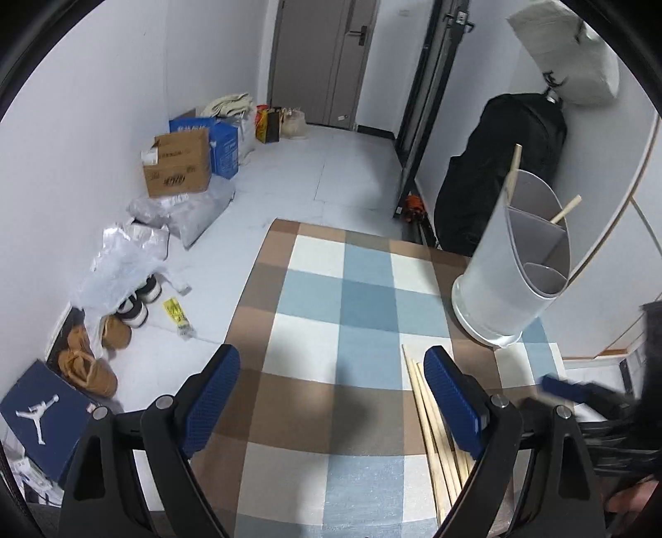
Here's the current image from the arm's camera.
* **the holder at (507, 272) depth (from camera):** 189 mm
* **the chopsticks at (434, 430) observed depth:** 181 mm
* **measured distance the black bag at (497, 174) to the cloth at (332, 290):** 393 mm
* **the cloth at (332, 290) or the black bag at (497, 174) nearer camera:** the cloth
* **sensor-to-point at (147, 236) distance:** 717 mm
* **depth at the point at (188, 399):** 67 mm
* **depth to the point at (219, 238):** 870 mm
